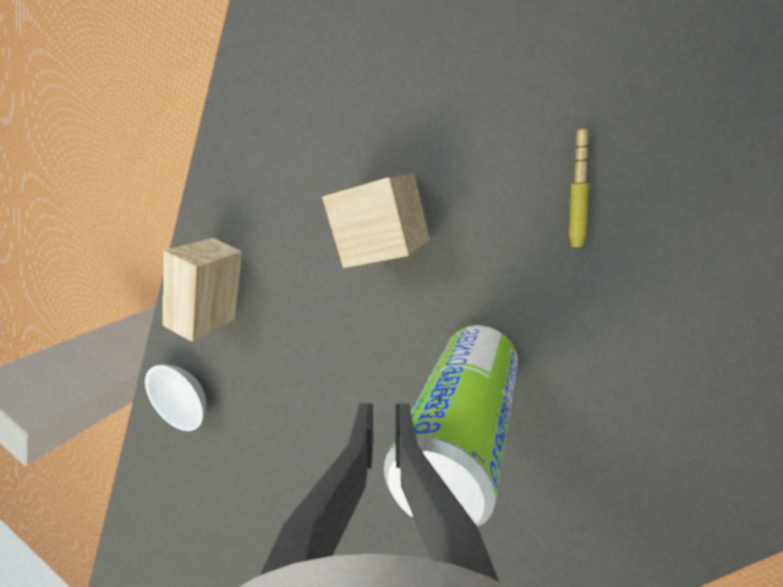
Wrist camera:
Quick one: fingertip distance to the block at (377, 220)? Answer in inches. 4.8 in
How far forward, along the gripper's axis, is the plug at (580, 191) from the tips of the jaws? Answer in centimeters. 9.0 cm
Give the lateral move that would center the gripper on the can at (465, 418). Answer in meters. 0.039 m right
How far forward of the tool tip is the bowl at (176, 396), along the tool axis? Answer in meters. 0.251 m
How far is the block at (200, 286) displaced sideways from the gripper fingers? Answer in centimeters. 15.5 cm left
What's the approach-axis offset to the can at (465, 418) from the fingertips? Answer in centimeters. 1.6 cm
